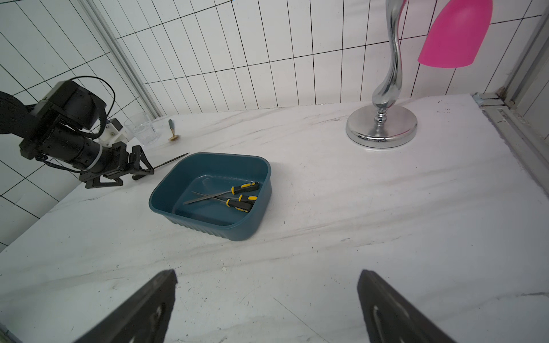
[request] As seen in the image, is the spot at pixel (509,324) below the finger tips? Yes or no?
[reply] Yes
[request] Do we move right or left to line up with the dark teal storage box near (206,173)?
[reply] left
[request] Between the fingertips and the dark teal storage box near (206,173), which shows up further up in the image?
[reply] The dark teal storage box near (206,173)
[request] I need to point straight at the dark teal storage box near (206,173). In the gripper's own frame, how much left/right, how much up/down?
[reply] Left 0.159 metres, then down 0.134 metres
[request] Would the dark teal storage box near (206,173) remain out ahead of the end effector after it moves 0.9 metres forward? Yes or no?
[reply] No
